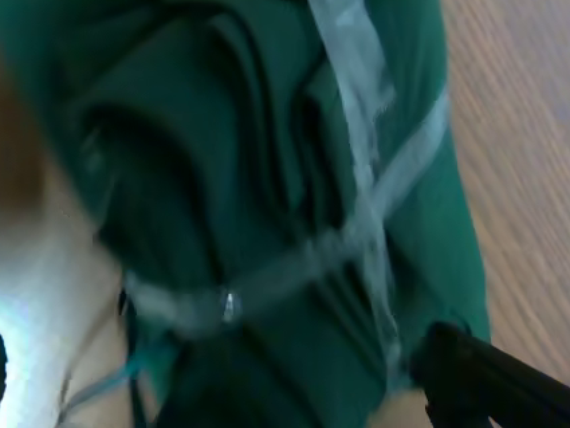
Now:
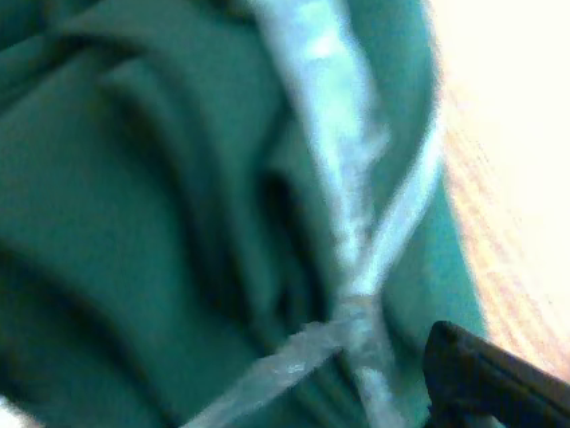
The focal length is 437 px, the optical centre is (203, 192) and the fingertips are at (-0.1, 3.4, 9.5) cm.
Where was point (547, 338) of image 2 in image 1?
[562, 324]
